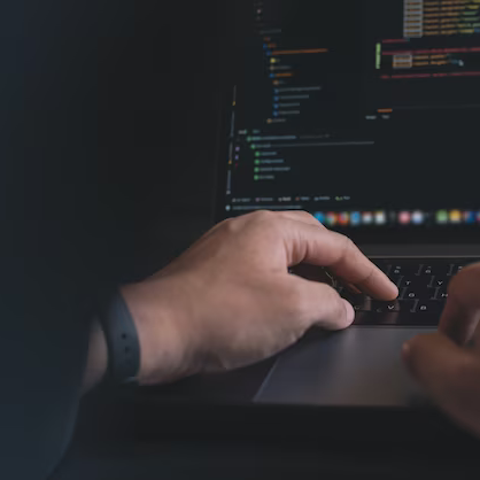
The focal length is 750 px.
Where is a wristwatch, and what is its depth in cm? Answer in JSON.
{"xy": [120, 342], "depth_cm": 47.2}
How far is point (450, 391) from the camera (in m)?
0.41
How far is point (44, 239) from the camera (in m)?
0.28
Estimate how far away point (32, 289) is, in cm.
27.7
